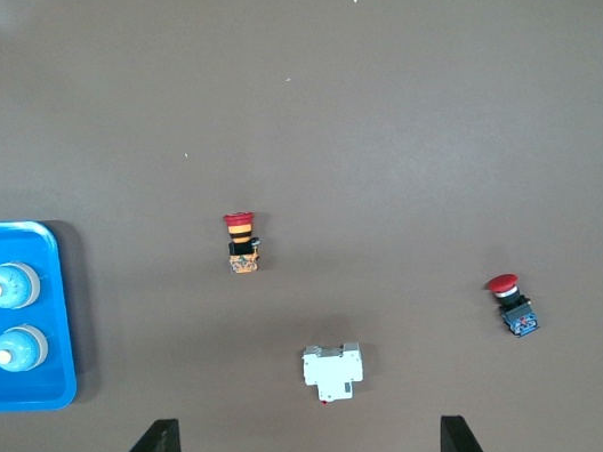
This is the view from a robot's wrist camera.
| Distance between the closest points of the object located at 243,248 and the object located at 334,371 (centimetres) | 13 |
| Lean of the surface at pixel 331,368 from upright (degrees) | 88 |
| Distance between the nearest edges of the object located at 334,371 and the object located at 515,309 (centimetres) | 19 |
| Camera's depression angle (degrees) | 82 |
